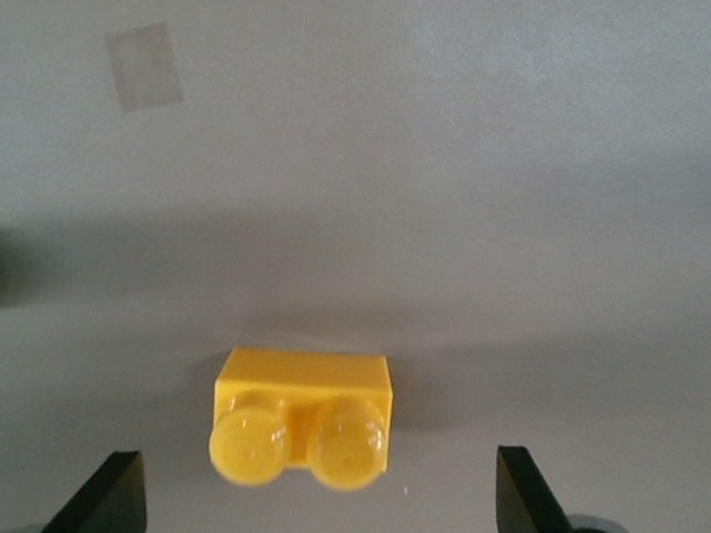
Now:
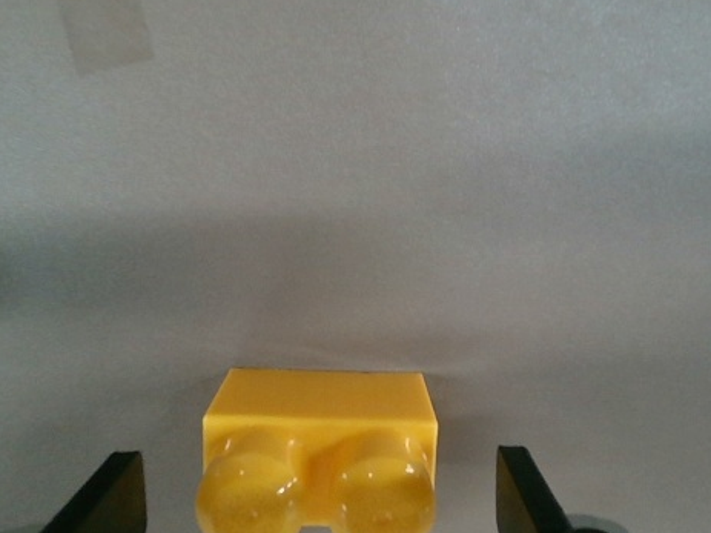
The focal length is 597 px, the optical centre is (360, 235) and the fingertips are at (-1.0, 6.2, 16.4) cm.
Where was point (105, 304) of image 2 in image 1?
[136, 293]
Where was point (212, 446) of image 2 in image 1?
[221, 403]
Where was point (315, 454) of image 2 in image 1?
[299, 411]
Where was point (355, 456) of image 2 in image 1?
[329, 413]
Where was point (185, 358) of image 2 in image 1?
[198, 338]
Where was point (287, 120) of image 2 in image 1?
[288, 153]
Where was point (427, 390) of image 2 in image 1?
[388, 369]
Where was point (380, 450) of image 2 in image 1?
[347, 410]
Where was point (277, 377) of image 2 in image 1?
[271, 355]
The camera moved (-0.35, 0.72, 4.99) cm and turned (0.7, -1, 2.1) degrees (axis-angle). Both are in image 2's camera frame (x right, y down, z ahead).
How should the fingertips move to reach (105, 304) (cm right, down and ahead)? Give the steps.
In image 1: (136, 293)
Lens distortion: small
Without the rotation = (136, 293) rotated by (-0.7, 1, -2.1) degrees = (150, 308)
Shift in x = 150 - 105 = 45 px
Pixels from centre = 150 - 360 = -210 px
Depth = (focal length * move right - pixels from centre * move ahead) / shift = (597 * (-0.35) - (-210) * 4.99) / 45 = (-208.95 - (-1047.9)) / 45 = 838.95 / 45 = 18.6 cm
Right of the camera = (x - centre x) * depth / focal length = (105 - 360) * 18.6 / 597 = -7.9 cm
Down from the camera = (y - centre y) * depth / focal length = (304 - 235) * 18.6 / 597 = 2.1 cm
Offset = (right, down, depth) - fingertips = (-7.9, 2.1, 18.6) - (-1.0, 6.2, 16.4) = (-6.9, -4.1, 2.2) cm
Between the fingers? no
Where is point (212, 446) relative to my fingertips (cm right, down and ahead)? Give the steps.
In image 1: (221, 403)
Lens distortion: small
Without the rotation = (221, 403) rotated by (-0.7, 1, -2.1) degrees = (238, 415)
Shift in y = 415 - 446 = -31 px
Pixels from centre = 415 - 235 = 180 px
Depth = (focal length * move down - pixels from centre * move ahead) / shift = (597 * 0.72 - 180 * 4.99) / (-31) = (429.84 - 898.2) / (-31) = -468.36 / (-31) = 15.1 cm
Right of the camera = (x - centre x) * depth / focal length = (212 - 360) * 15.1 / 597 = -3.7 cm
Down from the camera = (y - centre y) * depth / focal length = (446 - 235) * 15.1 / 597 = 5.3 cm
Offset = (right, down, depth) - fingertips = (-3.7, 5.3, 15.1) - (-1.0, 6.2, 16.4) = (-2.7, -0.9, -1.3) cm
Between the fingers? maybe
